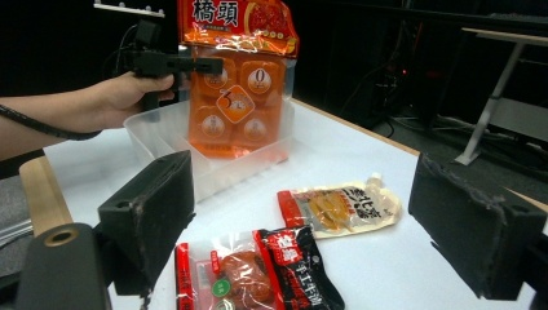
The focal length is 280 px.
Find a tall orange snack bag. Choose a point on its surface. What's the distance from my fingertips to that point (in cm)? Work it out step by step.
Where the fingertips would meet: at (295, 171), depth ≈ 11.2 cm
Tall orange snack bag: at (237, 30), depth ≈ 43.3 cm
Forward = object depth - fingertip depth = 43.3 - 11.2 = 32.1 cm
Right of the fingertips ≈ -6.5 cm
Down from the fingertips ≈ -19.8 cm
Total distance = sqrt(forward^2 + right^2 + down^2) = sqrt(32.1^2 + (-6.5)^2 + (-19.8)^2) = 38.3 cm
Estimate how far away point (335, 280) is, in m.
0.298
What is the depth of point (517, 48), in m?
1.260
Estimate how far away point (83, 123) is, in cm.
39.5
